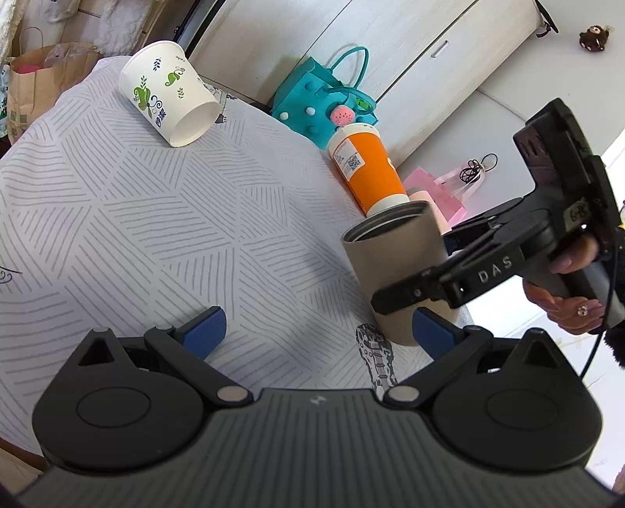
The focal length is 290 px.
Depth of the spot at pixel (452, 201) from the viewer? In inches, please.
38.0 in

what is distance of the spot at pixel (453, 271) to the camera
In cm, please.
14.7 cm

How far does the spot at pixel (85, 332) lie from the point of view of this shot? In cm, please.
9.5 cm

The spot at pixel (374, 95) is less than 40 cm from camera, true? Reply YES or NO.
NO

